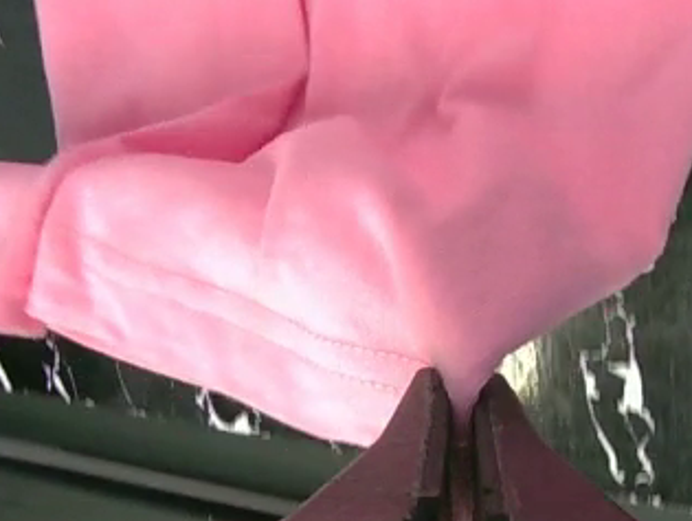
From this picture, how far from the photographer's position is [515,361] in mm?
264

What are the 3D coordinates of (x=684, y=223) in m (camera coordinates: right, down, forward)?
(0.091, -0.010, 0.223)

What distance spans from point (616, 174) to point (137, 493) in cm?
26.7

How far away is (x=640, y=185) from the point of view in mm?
187

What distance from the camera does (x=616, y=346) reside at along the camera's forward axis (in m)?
0.244

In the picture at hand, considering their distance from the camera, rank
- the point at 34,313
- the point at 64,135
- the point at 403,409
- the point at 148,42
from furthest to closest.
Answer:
the point at 64,135 → the point at 148,42 → the point at 34,313 → the point at 403,409

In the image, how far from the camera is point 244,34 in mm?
266

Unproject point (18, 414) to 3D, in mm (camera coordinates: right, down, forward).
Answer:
(-143, 68, 402)

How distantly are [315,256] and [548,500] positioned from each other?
0.087 metres

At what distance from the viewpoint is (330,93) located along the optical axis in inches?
9.89

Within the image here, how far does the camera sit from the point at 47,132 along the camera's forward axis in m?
0.333

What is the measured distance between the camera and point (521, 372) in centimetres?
26.3

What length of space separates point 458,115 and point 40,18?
0.169 meters

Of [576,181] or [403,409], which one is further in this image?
[576,181]

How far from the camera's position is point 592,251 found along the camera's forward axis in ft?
0.588

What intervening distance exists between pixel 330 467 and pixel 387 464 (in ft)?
0.735

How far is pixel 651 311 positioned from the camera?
0.235 metres

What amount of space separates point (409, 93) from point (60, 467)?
25.7 cm

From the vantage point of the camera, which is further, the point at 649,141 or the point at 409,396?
the point at 649,141

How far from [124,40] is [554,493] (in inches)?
9.57

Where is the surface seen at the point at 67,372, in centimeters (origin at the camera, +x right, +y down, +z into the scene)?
(-11.3, 4.6, 37.0)

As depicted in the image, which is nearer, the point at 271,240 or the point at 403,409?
the point at 403,409

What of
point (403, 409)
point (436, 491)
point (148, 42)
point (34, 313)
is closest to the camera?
point (436, 491)
